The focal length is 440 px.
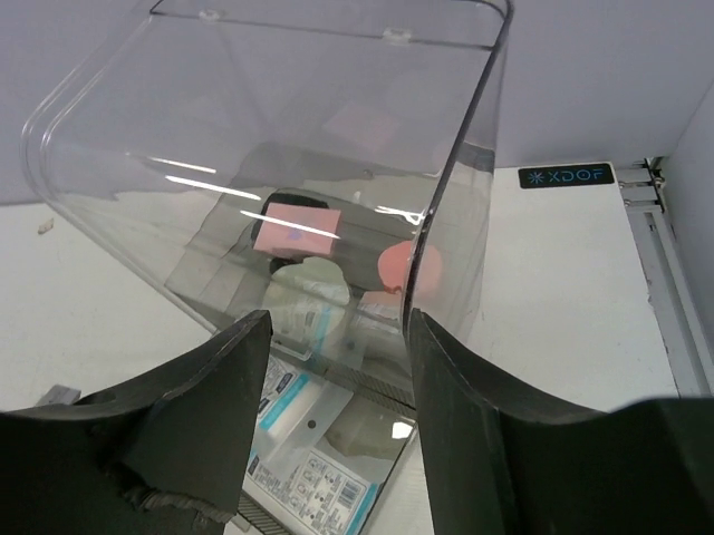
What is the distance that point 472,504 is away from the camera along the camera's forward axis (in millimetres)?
75

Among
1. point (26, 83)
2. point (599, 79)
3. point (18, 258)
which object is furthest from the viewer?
point (18, 258)

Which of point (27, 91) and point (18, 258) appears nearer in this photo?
point (27, 91)

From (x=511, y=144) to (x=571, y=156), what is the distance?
8.4cm

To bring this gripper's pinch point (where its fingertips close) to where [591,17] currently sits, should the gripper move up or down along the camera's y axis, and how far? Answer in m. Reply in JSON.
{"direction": "up", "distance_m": 0.253}

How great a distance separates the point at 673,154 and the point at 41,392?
83.5cm

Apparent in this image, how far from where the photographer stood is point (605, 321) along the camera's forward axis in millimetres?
448

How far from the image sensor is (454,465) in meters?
0.09

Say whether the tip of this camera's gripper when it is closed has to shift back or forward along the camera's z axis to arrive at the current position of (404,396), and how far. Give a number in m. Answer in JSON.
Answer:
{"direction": "forward", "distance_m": 0.240}

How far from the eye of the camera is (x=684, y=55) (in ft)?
1.39

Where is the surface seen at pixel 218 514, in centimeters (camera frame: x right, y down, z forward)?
(-3.1, 5.3, 9.5)

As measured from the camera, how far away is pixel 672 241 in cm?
50.1

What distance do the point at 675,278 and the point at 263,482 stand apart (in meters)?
0.48

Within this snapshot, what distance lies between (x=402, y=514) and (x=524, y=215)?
1.177 ft

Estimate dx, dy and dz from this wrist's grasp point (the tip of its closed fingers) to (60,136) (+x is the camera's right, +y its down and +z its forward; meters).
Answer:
(-0.186, -0.106, 0.130)

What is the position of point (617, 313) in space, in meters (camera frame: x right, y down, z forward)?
(0.270, 0.041, 0.450)

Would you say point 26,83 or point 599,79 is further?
point 26,83

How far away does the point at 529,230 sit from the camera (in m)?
0.52

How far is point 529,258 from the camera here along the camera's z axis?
50.1cm

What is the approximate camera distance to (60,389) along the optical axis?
0.53m

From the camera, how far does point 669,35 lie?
408 mm

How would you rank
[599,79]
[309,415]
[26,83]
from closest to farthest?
1. [309,415]
2. [599,79]
3. [26,83]

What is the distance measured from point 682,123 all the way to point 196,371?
604 mm

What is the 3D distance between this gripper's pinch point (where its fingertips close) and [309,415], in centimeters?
28.6

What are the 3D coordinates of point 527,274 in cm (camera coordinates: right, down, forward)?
(19.1, 0.1, 49.1)

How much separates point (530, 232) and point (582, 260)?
66 millimetres
